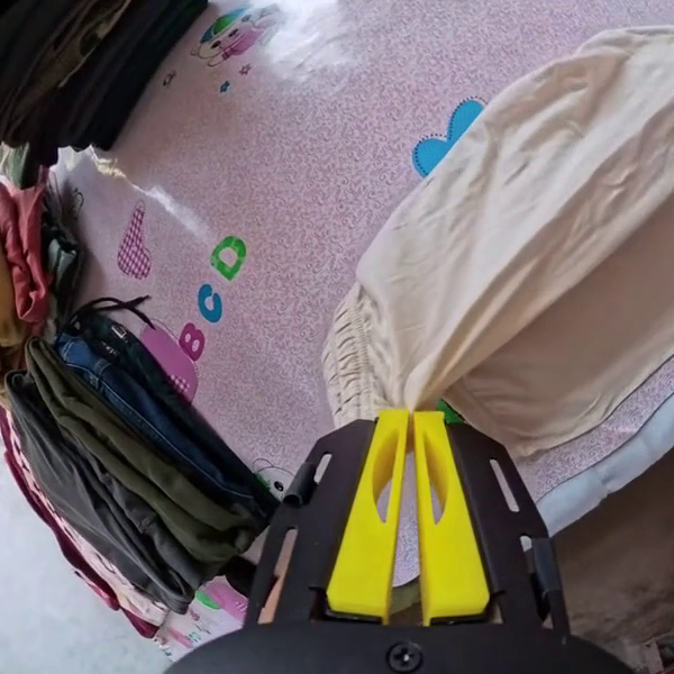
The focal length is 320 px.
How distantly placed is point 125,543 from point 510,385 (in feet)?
1.727

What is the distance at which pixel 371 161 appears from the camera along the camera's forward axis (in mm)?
305

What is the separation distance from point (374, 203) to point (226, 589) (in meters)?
0.835

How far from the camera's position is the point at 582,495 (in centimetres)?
24.7

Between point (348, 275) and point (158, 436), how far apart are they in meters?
0.333

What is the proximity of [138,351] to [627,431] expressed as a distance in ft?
2.196

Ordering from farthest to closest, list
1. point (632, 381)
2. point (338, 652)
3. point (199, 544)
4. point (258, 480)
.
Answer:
point (258, 480), point (199, 544), point (632, 381), point (338, 652)

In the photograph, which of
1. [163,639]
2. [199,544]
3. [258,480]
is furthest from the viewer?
[163,639]

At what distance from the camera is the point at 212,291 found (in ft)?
1.304

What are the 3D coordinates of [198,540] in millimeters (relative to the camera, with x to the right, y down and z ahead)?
(-180, 229, 312)

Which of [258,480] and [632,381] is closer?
[632,381]

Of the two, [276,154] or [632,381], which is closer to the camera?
[632,381]

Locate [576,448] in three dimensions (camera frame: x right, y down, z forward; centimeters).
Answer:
(24.7, 10.4, 24.9)

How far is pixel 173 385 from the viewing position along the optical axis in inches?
18.54

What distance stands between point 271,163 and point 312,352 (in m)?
0.222

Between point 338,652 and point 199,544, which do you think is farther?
point 199,544

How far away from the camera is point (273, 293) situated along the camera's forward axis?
36.1 cm

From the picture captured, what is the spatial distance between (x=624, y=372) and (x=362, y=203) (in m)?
0.311

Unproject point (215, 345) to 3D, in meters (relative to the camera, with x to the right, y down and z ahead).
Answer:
(-0.164, 0.005, 0.418)

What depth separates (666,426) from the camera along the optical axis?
20.1 cm

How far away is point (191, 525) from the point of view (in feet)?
1.039

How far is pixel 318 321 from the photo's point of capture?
345 mm

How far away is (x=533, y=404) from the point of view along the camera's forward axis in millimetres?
263
